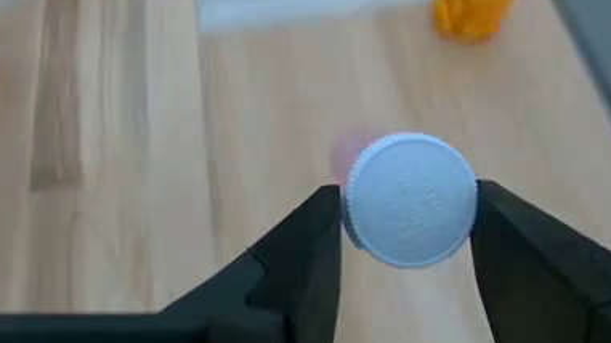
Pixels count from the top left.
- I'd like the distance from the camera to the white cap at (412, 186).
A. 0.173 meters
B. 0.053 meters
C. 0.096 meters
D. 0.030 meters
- C
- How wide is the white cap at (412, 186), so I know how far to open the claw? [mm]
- 24 millimeters
